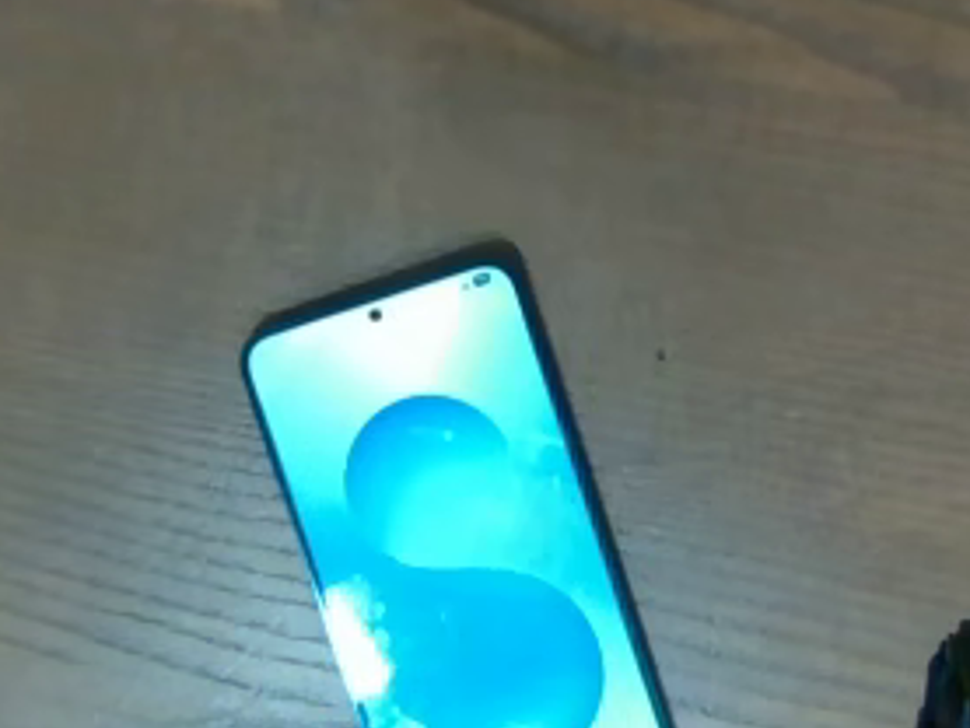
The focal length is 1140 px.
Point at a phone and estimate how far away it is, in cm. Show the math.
Location: (474, 596)
Edge pixels: (328, 622), (608, 532)
Size in pixels = √((608 − 328)² + (622 − 532)²) = 294 px
Real size ≈ 7.6 cm
Distance from the camera = focal length × real size / size in pixels = 1140 × 7.6 / 294 = 29.5 cm
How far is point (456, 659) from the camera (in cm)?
29.3
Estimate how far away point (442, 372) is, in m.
0.289
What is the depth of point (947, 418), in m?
0.294
